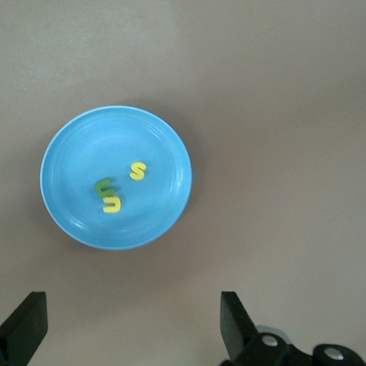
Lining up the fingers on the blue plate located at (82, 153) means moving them 3.3 inches to the left and 3.4 inches up.
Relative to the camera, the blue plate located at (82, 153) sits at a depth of 15.3 inches.
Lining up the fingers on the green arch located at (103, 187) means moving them 2.3 inches to the left and 1.5 inches up.
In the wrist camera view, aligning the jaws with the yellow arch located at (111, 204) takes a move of 1.9 inches to the left and 0.5 inches up.
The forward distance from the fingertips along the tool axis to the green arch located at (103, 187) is 9.9 inches.
